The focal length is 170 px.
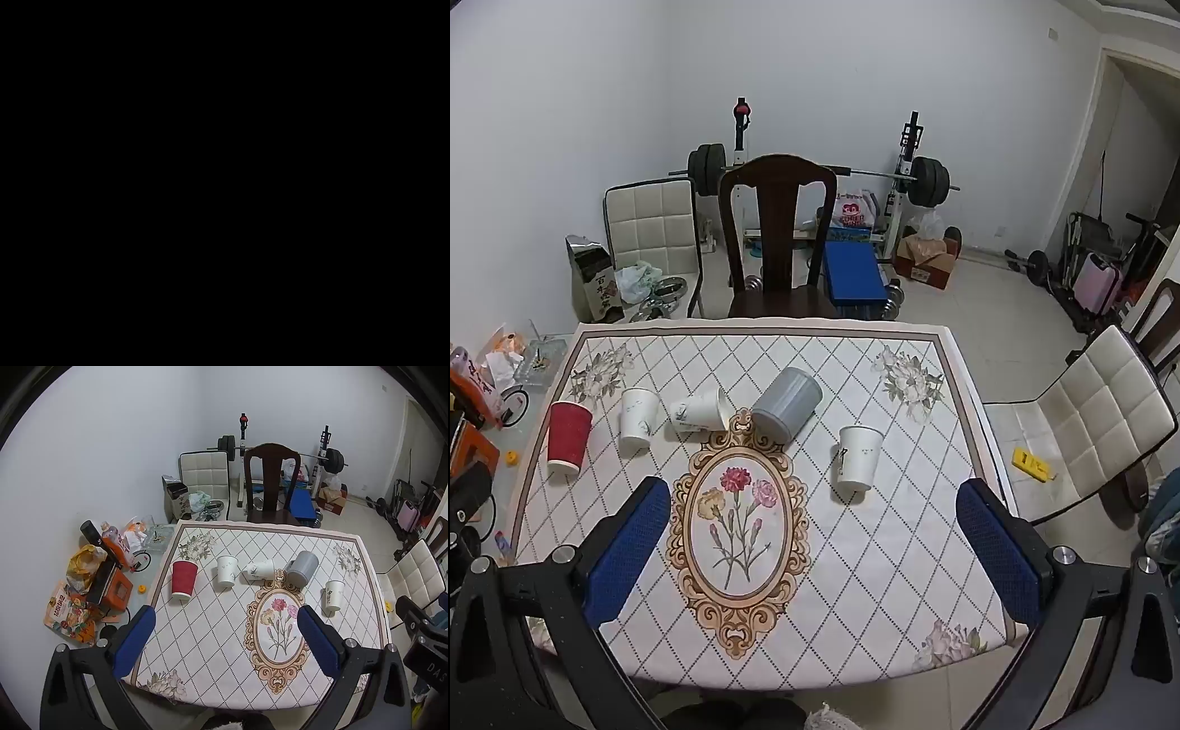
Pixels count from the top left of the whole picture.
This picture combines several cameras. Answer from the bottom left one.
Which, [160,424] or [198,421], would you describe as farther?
[198,421]

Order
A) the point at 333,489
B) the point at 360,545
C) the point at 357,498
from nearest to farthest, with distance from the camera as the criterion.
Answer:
the point at 360,545
the point at 333,489
the point at 357,498

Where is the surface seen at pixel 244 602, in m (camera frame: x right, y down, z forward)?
(0.061, 0.153, 0.536)

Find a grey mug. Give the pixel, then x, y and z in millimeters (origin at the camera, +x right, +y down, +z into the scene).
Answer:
(303,567), at (247, 44, 512)

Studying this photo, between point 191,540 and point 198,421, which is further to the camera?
point 198,421

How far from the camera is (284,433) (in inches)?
68.88

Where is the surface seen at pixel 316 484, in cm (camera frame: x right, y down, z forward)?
(124.6, -96.3, 199.3)

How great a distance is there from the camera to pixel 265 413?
1.566 metres

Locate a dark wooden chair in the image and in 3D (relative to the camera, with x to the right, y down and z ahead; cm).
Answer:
[269,484], at (32.7, -53.4, 120.5)

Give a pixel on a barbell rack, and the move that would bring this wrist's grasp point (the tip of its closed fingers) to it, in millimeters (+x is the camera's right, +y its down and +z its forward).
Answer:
(323, 452), offset (1215, -1300, 1482)

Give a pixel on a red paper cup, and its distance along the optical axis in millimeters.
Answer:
[183,579], 528 millimeters

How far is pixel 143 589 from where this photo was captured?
57.2 centimetres

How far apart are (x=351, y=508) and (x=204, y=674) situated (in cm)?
285.0

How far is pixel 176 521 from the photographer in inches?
49.99

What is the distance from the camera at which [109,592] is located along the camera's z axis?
0.443 m

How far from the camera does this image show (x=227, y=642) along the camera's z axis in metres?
0.455

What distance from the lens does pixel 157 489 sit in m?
1.006

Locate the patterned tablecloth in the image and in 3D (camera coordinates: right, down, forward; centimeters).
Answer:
(213,645), at (-3.8, 26.7, 45.0)

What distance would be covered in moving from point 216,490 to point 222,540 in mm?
864

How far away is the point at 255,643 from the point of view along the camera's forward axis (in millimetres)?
449

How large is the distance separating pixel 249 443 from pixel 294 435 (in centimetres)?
62.3

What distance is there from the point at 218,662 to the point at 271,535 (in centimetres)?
53.0
